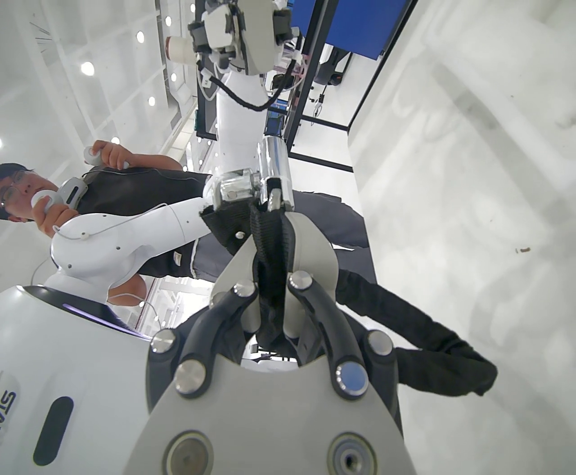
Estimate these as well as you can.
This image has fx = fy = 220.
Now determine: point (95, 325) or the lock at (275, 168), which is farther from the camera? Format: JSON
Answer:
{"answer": "point (95, 325)"}
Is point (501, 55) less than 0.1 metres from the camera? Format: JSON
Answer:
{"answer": false}
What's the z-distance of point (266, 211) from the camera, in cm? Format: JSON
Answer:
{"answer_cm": 10.9}
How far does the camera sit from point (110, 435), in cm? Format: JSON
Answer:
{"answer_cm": 22.6}
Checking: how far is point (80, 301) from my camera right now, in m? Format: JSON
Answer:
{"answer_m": 0.305}
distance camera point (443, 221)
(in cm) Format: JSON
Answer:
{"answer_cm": 26.9}
